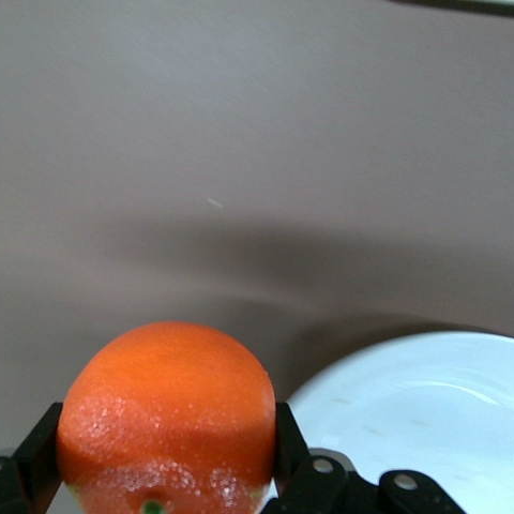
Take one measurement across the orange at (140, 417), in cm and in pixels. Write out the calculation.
Actual size ≈ 6.7 cm
Edges: (60, 417), (274, 417)
Apparent size = 274 − 60 = 214 px
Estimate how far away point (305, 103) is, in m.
0.236
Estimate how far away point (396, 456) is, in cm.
28.5
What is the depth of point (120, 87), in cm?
24.3
